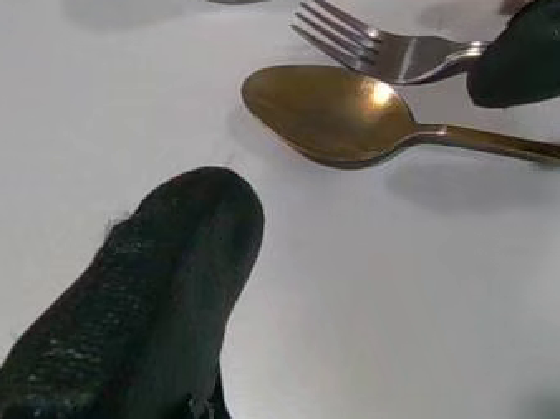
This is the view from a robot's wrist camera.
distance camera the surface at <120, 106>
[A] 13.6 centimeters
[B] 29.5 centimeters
[B]

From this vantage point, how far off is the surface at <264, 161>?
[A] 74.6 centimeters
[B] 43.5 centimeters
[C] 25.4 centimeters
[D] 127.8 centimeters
[C]

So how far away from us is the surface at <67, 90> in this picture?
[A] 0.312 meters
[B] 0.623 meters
[A]

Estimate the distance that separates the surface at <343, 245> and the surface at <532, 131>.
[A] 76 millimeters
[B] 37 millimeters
[A]

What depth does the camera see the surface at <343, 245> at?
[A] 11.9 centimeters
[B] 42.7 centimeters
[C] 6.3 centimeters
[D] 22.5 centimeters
[D]

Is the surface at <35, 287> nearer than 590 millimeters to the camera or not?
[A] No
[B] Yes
[B]

